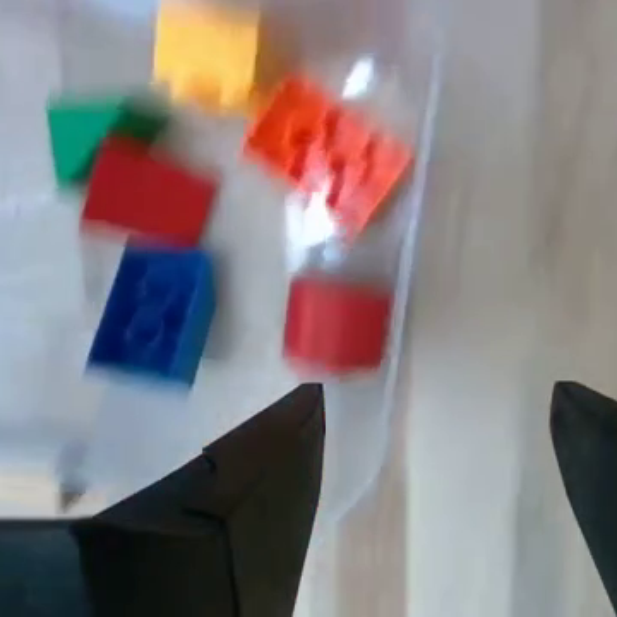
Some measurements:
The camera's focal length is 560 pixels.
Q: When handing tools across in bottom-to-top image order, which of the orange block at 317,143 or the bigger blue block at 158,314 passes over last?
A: the orange block
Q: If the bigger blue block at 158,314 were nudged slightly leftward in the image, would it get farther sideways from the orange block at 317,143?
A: yes
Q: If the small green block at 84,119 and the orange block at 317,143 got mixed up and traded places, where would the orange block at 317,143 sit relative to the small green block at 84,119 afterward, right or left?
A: left
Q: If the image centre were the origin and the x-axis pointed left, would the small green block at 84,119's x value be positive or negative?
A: positive
